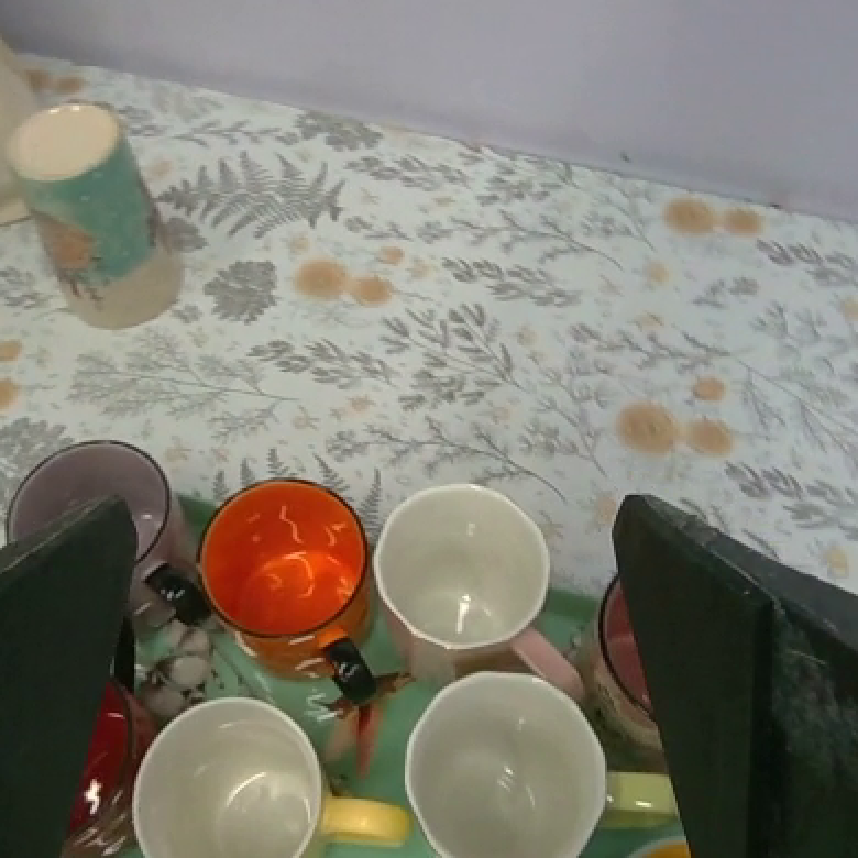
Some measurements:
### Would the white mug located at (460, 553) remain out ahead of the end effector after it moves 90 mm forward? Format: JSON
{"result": true}

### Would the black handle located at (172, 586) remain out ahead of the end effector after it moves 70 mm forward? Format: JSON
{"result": true}

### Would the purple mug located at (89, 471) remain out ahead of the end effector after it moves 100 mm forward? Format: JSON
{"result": true}

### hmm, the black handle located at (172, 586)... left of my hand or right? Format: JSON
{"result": "left"}

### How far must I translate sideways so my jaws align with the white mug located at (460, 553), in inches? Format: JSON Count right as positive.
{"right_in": 1.7}

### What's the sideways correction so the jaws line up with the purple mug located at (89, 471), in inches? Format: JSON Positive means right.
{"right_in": -6.3}

